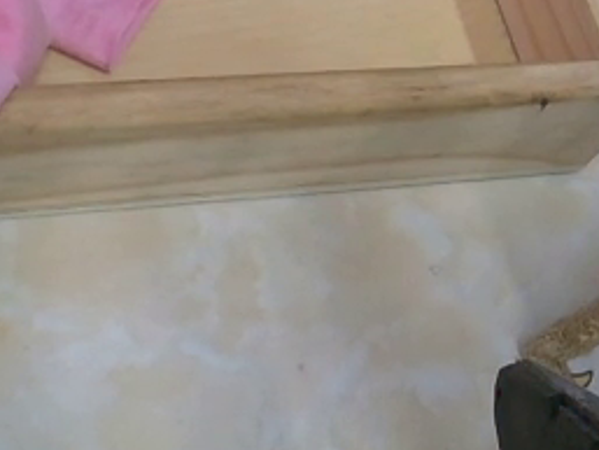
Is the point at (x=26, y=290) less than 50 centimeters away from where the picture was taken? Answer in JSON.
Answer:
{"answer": true}
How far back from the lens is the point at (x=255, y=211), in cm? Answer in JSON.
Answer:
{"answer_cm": 31.8}
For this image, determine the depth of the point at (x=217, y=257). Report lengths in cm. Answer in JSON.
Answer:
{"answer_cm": 30.6}
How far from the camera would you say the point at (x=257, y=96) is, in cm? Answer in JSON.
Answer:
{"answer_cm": 27.4}
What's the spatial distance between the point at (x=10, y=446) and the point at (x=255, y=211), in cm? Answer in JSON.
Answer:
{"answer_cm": 11.4}
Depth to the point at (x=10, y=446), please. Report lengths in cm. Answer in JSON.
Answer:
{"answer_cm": 26.0}
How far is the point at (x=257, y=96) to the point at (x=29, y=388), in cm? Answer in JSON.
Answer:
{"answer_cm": 11.2}
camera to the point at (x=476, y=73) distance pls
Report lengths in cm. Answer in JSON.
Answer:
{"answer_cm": 29.9}
